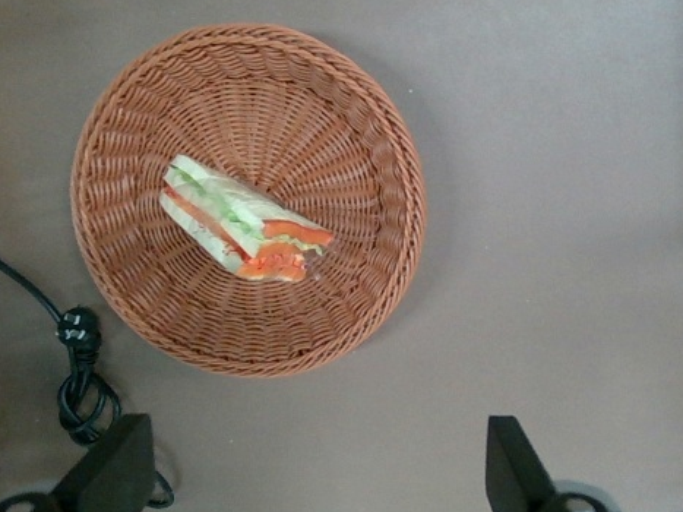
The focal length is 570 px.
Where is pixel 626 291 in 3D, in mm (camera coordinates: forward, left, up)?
(518, -267, -34)

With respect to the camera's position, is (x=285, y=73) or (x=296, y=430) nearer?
(x=285, y=73)

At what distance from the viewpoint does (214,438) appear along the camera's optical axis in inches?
22.97

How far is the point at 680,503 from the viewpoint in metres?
0.568

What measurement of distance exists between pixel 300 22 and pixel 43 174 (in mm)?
273

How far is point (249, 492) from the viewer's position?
59.7cm

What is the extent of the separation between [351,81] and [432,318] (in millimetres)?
234

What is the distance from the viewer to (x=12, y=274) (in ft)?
1.797

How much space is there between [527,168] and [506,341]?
0.165m

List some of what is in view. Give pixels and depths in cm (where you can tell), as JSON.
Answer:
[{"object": "round reddish-brown basket", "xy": [129, 103], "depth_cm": 46.3}, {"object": "sandwich", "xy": [246, 231], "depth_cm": 40.5}, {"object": "black cable plug", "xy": [78, 329]}]

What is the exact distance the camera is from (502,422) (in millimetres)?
138

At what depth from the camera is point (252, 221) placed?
1.334 ft

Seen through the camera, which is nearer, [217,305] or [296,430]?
[217,305]

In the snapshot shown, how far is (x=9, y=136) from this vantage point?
1.710 ft

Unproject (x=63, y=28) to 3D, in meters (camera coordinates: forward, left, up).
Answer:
(0.495, 0.241, 0.197)

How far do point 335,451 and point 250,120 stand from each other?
33.4cm

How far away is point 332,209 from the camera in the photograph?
501 millimetres
